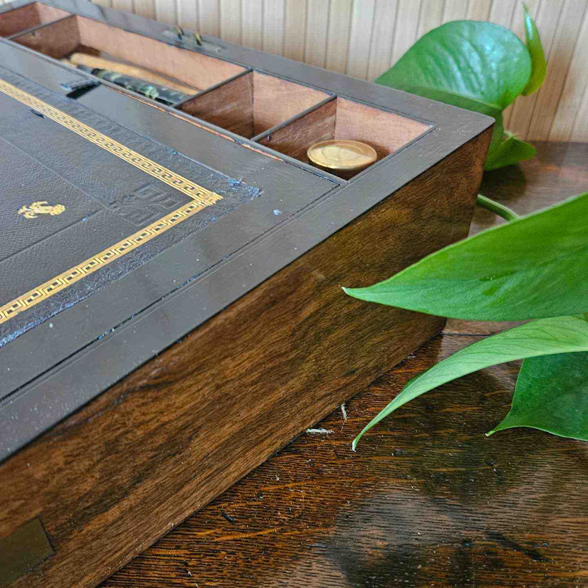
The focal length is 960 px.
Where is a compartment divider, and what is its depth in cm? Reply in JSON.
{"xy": [293, 118], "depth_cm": 47.0}
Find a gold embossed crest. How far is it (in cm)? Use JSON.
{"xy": [40, 209], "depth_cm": 42.6}
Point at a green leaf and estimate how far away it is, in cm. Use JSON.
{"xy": [464, 64], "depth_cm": 52.9}
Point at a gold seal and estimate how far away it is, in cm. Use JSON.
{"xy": [342, 156], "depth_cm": 47.1}
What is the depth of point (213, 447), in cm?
40.1
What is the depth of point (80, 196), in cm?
43.1
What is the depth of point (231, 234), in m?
0.401
